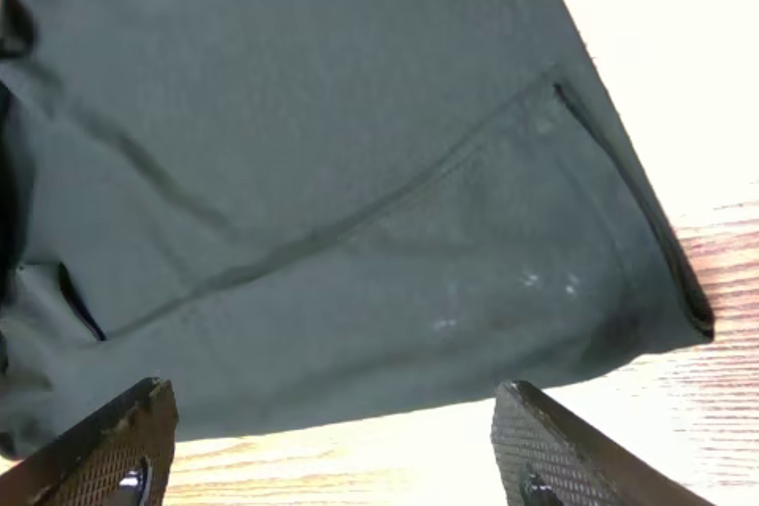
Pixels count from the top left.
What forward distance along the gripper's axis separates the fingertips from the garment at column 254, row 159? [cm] The axial distance from the jaws to the garment at column 254, row 159 is 21.8 cm.
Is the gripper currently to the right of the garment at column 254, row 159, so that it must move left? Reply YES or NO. YES.
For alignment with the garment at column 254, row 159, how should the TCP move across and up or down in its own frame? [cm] The sideways and vertical offset from the gripper's axis to the garment at column 254, row 159 is 4.8 cm left and 2.3 cm down.
